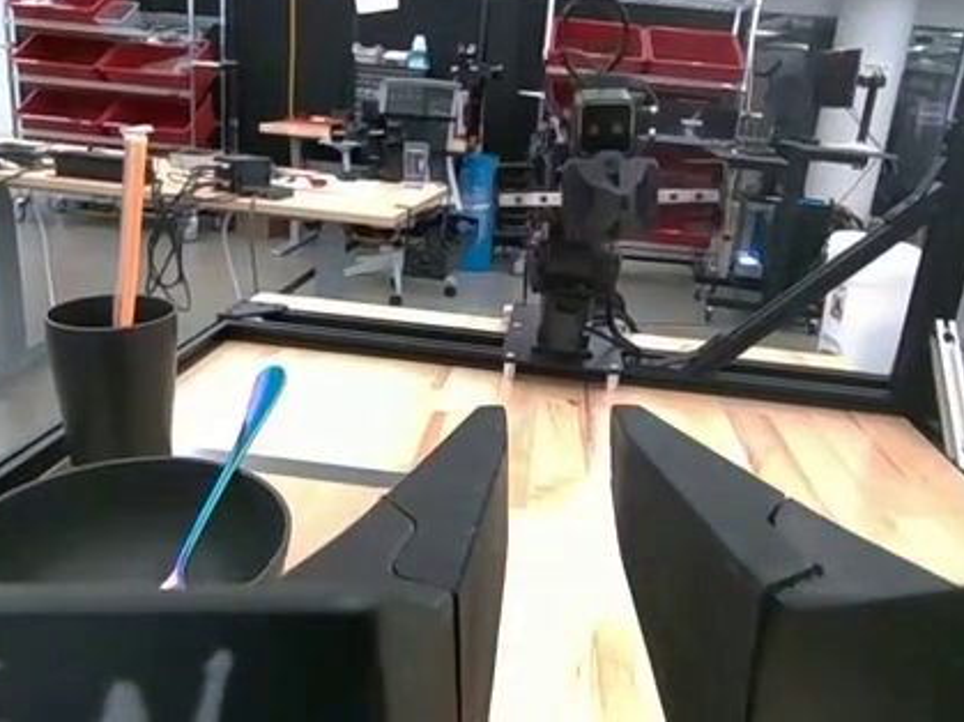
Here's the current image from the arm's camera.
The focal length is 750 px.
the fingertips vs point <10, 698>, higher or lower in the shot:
higher
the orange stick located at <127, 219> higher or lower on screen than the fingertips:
higher
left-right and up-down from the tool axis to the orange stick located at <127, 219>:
21.2 centimeters to the left, 3.4 centimeters down
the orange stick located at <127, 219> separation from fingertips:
36.9 centimeters
